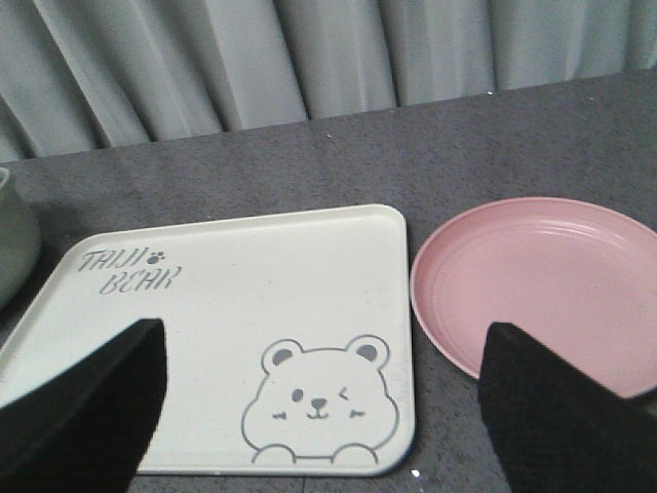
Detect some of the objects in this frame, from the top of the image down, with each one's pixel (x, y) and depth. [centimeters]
1. gray curtain: [76, 75]; 72.1 cm
2. pink plate: [580, 278]; 41.0 cm
3. white rectangular tray: [288, 335]; 43.5 cm

